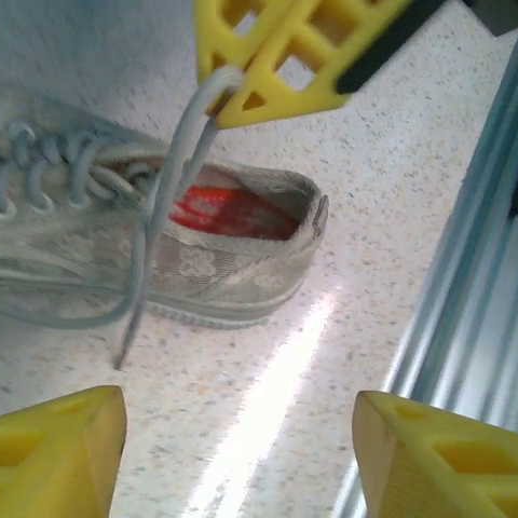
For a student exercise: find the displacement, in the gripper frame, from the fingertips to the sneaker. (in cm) Estimate: 8.9 cm left, 2.0 cm up and 9.5 cm forward.
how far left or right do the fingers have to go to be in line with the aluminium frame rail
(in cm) Approximately 18.4 cm right.
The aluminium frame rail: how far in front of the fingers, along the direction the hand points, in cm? That'd be 17.8 cm.
